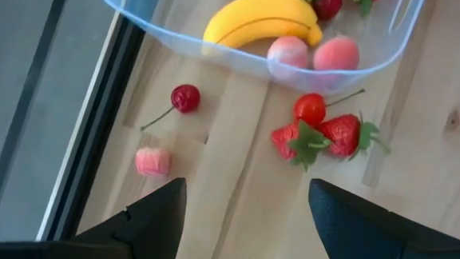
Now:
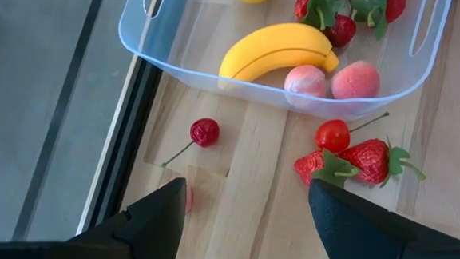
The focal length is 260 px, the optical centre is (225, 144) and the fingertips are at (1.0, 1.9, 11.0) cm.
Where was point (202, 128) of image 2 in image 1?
[183, 94]
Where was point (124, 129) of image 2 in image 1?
[103, 91]
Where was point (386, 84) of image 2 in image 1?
[365, 60]
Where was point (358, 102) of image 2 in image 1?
[337, 75]
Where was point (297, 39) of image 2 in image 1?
[284, 9]
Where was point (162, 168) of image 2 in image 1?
[141, 132]
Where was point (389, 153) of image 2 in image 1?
[360, 127]
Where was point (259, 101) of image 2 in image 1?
[242, 69]
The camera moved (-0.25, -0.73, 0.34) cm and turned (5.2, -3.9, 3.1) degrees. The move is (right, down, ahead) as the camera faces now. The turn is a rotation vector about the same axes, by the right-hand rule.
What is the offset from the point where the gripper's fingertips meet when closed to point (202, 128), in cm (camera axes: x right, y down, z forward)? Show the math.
Same point in image 1: (183, 94)
Lens distortion: small
Without the rotation = (183, 94) rotated by (-5.2, 3.9, -3.1) degrees = (199, 120)
Disparity in y = 120 − 128 = -8 px, too small to triangulate
Depth ≈ 21.8 cm
Right of the camera = (x − centre x) × depth / focal length = (202 − 225) × 21.8 / 260 = -1.9 cm
Down from the camera = (y − centre y) × depth / focal length = (128 − 144) × 21.8 / 260 = -1.3 cm
Offset = (right, down, depth) − fingertips = (-1.9, -1.3, 21.8) − (1.0, 1.9, 11.0) = (-2.9, -3.2, 10.8) cm
Between the fingers? no
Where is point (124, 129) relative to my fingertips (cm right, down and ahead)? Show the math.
Same point in image 1: (103, 91)
Lens distortion: small
Without the rotation = (103, 91) rotated by (-5.2, 3.9, -3.1) degrees = (123, 122)
Disparity in y = 122 − 129 = -7 px, too small to triangulate
Depth ≈ 24.6 cm
Right of the camera = (x − centre x) × depth / focal length = (124 − 225) × 24.6 / 260 = -9.6 cm
Down from the camera = (y − centre y) × depth / focal length = (129 − 144) × 24.6 / 260 = -1.4 cm
Offset = (right, down, depth) − fingertips = (-9.6, -1.4, 24.6) − (1.0, 1.9, 11.0) = (-10.6, -3.3, 13.6) cm
Between the fingers? no
